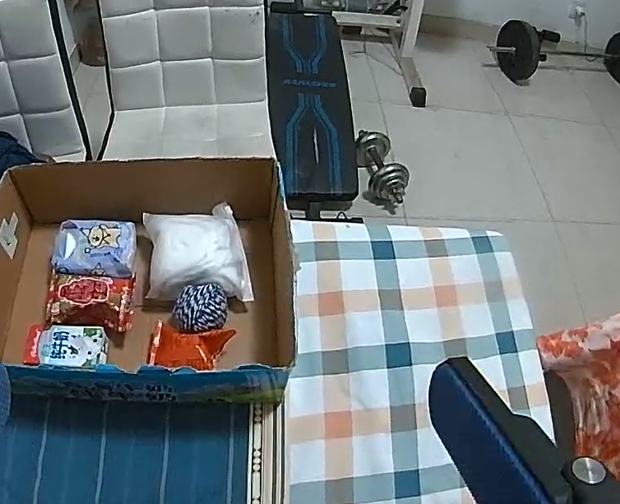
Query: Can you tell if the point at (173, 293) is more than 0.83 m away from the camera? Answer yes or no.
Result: No
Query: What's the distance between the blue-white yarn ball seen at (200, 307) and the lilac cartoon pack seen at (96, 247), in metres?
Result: 0.155 m
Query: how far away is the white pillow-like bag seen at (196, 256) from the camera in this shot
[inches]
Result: 21.4 in
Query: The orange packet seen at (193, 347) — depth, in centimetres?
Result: 49.0 cm
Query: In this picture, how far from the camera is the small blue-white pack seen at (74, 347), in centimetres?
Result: 49.0 cm
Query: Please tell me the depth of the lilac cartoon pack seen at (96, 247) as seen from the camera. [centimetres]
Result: 55.7 cm
